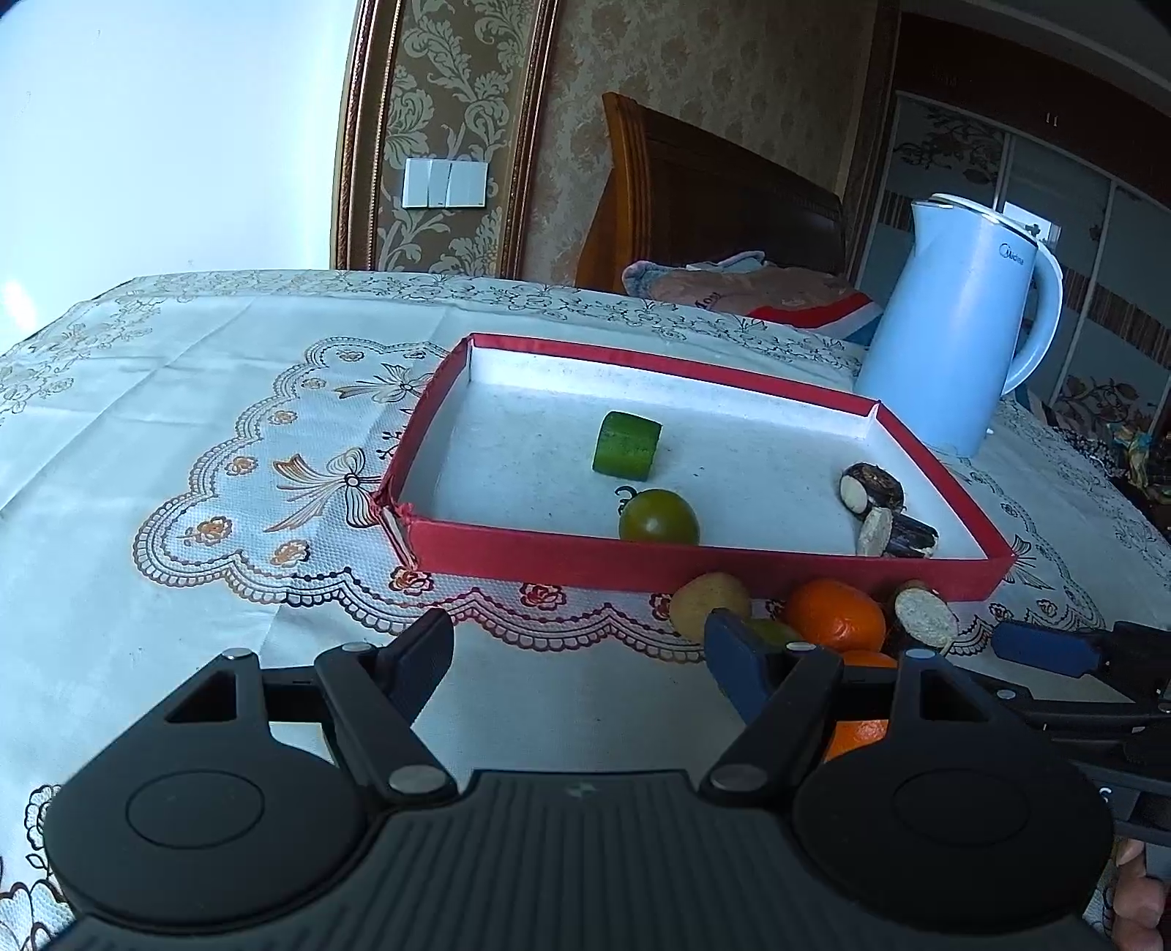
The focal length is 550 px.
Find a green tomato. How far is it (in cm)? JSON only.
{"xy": [656, 513], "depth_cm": 21.9}
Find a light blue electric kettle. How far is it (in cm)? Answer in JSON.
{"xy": [941, 361], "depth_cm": 40.8}
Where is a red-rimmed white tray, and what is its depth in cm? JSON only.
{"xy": [489, 486], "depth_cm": 26.8}
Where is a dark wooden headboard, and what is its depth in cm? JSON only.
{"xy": [685, 196], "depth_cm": 127.6}
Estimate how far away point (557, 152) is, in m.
1.05
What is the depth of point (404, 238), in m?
0.86
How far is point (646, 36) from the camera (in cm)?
102.2
